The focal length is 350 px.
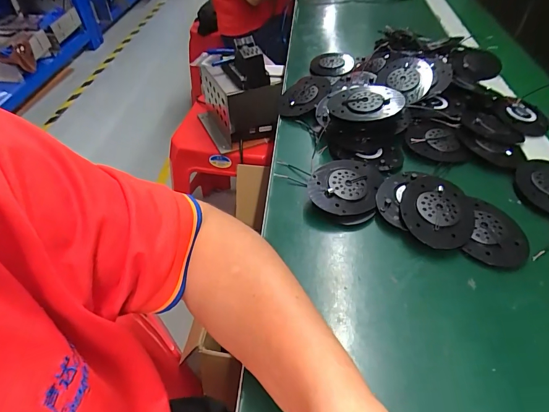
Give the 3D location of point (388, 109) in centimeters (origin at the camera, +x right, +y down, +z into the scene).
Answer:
(12.9, -10.8, 39.7)

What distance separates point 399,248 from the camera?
0.33 m

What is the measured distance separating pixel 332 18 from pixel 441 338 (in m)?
0.80

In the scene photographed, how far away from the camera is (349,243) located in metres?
0.34

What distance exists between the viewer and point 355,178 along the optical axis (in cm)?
37.0

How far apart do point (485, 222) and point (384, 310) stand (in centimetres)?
13.9

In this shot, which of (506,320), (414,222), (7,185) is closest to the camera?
(7,185)

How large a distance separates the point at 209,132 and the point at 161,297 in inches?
28.47

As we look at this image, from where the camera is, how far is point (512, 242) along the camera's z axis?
32.4 centimetres

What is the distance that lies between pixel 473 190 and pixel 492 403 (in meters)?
0.21

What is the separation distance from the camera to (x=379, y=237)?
0.34m

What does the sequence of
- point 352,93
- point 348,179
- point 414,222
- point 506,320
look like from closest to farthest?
point 506,320, point 414,222, point 348,179, point 352,93

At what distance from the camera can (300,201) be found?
0.38 meters

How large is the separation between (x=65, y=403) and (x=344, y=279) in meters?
0.22

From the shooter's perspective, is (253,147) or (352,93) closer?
(352,93)

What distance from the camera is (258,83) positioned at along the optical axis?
0.81 metres

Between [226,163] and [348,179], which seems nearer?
[348,179]

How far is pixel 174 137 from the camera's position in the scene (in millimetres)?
900

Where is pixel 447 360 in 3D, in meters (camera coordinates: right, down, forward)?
(0.130, 0.116, 0.263)

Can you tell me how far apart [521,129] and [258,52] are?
1.652ft

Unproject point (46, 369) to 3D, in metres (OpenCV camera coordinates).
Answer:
(-0.116, 0.084, 0.179)

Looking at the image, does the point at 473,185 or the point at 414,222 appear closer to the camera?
the point at 414,222

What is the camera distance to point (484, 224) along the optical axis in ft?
1.10
